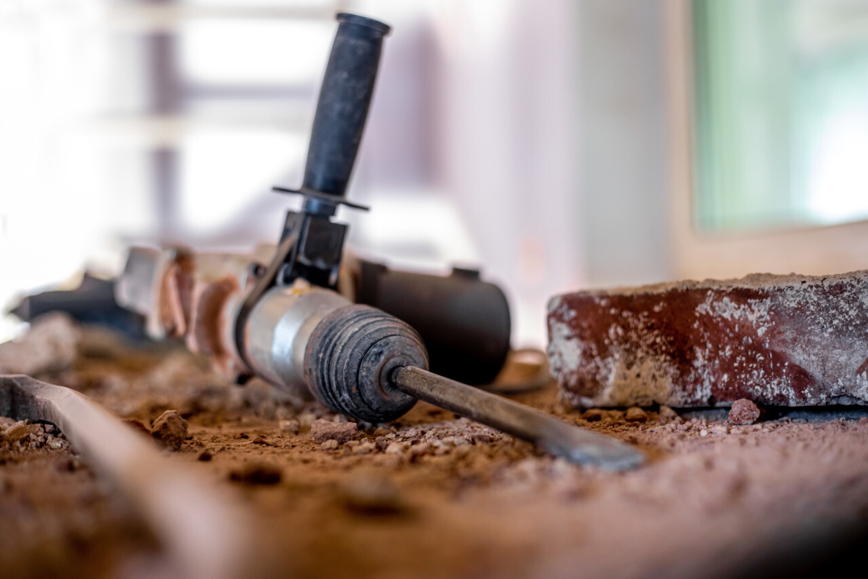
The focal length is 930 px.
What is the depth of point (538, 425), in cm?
44.7
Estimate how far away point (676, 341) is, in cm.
56.6
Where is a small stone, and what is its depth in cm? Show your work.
Location: (371, 496)
Edge pixels: (340, 489), (407, 505)
Apparent span = √((407 − 340)² + (505 − 489)²) = 69 px
Actual span ≈ 2.9 cm
Distance from the camera = focal length × actual span / apparent span = 930 × 2.9 / 69 = 39.1 cm
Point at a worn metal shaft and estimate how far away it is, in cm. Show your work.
Location: (518, 420)
Edge pixels: (391, 373), (638, 465)
Apparent span = √((638 − 391)² + (465 − 373)²) = 264 px
Actual span ≈ 12.9 cm
Distance from the camera = focal length × actual span / apparent span = 930 × 12.9 / 264 = 45.4 cm
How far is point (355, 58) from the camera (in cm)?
62.8
